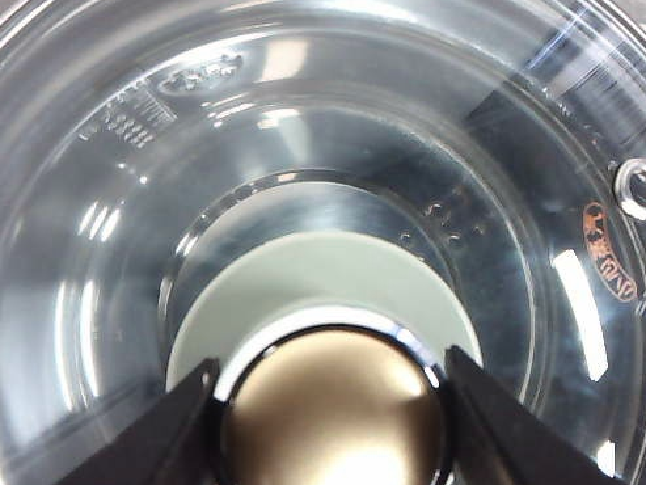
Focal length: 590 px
- Of the two, point 540,72 and point 188,133, which is closest to the camera?
(A) point 540,72
(B) point 188,133
- (A)
- Which of these two is further from the camera: point 112,363, point 42,418?
(A) point 42,418
(B) point 112,363
- (B)
- From this vantage point, how far off is point 447,233?
(A) 10.5 inches
(B) 19.2 inches
- (A)
- Guess how far point 193,265 is from the lens.
(A) 48.6 inches
(B) 22.5 inches
(C) 10.4 inches
(D) 104.8 inches
- (C)
- Need depth of point 159,327 from the camera.
(A) 10.6 inches
(B) 17.8 inches
- (A)
